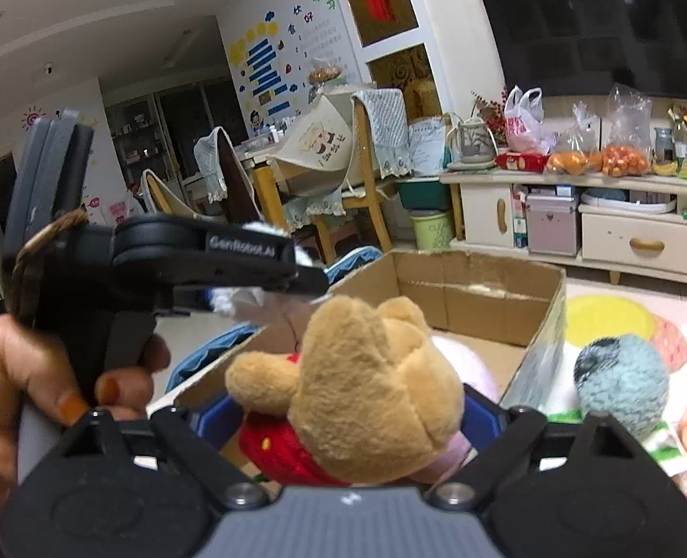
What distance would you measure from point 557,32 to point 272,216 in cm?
147.4

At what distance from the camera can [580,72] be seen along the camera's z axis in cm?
96.5

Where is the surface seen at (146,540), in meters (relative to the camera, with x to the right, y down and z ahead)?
(-0.032, 0.041, 0.039)

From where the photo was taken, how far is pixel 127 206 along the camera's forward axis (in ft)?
9.648

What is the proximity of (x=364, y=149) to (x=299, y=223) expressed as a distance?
1.693 feet

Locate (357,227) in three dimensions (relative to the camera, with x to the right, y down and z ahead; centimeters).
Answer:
(7.7, -29.6, 202.7)

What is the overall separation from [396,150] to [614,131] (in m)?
0.936

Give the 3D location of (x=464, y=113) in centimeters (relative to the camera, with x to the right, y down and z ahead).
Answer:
(54.4, -76.7, 144.9)

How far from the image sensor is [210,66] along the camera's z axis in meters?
3.672

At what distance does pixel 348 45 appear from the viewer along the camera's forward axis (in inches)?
66.46

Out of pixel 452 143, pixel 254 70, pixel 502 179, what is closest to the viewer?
pixel 502 179

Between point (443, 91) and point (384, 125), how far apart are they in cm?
35.7

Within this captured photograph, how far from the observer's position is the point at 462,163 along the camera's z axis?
1.371 meters

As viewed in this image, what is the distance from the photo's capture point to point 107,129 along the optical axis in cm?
269.5

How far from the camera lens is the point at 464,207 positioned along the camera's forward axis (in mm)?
1404

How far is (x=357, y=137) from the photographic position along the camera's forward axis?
142.7cm

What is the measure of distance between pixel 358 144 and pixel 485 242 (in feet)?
2.198

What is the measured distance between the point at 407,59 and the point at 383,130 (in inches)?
18.92

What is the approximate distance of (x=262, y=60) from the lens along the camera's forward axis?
220.8 cm

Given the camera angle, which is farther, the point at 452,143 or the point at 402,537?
the point at 452,143

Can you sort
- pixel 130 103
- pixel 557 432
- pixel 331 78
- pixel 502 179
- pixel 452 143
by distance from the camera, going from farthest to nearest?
pixel 130 103 → pixel 331 78 → pixel 452 143 → pixel 502 179 → pixel 557 432

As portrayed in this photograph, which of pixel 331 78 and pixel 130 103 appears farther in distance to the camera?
pixel 130 103

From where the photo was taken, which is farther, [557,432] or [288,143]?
[288,143]
